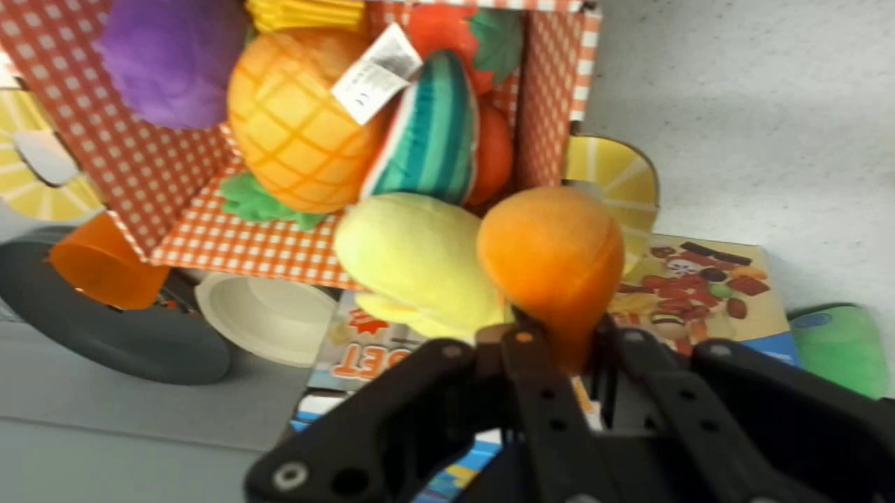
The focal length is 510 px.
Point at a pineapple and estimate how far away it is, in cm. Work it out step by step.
Position in the image: (308, 118)
Endpoints: (306, 28), (315, 213)
Span in the image = √((315 - 306)² + (213 - 28)²) = 185 px
Physical span ≈ 9.0 cm
Distance from the camera = focal length · physical span / span in the image = 510 · 9.0 / 185 = 24.8 cm
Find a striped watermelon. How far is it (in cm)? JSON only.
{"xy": [433, 133], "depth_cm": 22.5}
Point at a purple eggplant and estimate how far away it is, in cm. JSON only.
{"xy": [175, 59], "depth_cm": 24.0}
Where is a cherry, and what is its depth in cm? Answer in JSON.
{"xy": [445, 31], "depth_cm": 23.0}
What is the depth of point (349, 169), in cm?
24.8
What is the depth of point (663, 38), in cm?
27.3
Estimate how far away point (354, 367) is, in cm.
29.1
